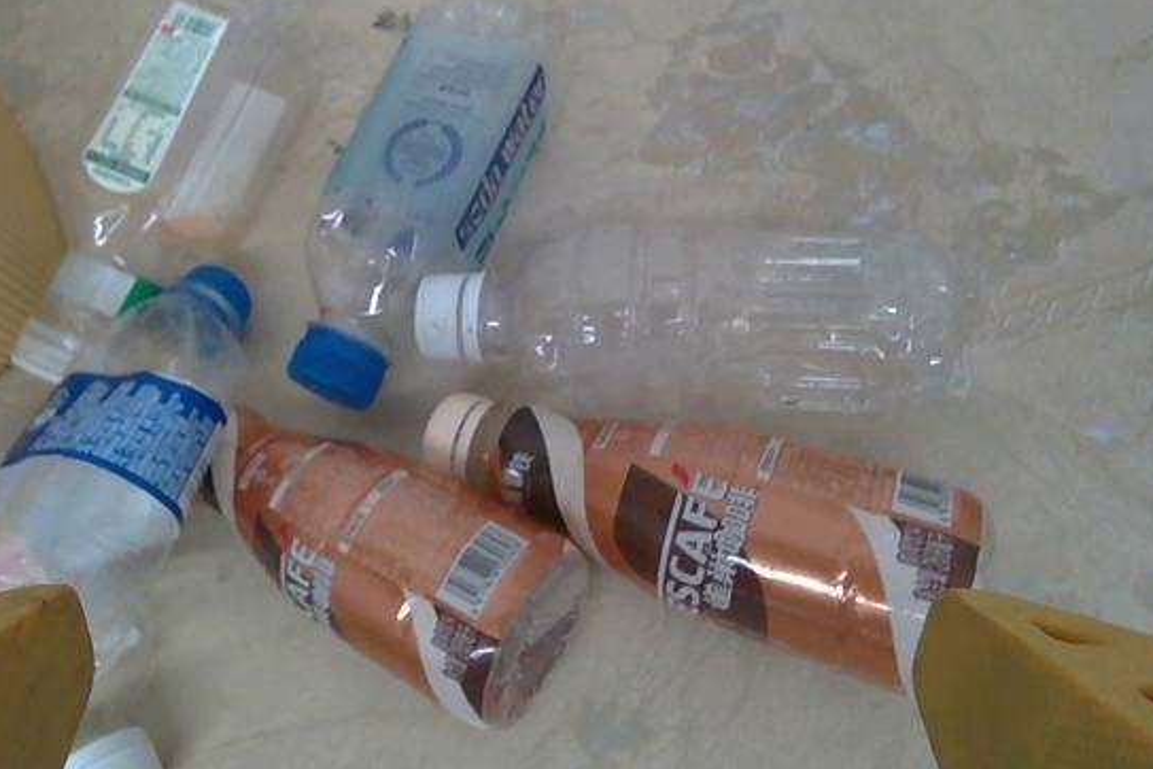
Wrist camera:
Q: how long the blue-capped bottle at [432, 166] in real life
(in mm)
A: I make the blue-capped bottle at [432, 166] about 165 mm.
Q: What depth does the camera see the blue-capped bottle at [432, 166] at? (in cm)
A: 29.0 cm.
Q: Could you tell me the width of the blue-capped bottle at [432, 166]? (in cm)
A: I'd put it at 6.3 cm.
